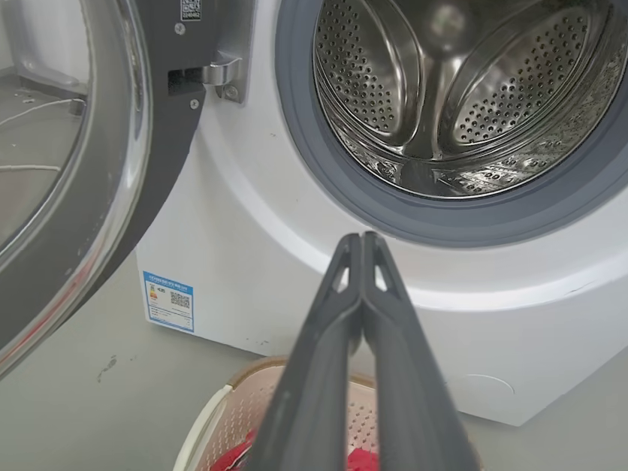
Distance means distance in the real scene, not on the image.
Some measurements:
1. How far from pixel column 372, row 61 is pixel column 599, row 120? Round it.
42 centimeters
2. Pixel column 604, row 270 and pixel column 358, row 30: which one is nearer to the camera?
pixel column 604, row 270
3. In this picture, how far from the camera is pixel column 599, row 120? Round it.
32 centimeters
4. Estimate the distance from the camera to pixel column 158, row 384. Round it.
56 centimeters
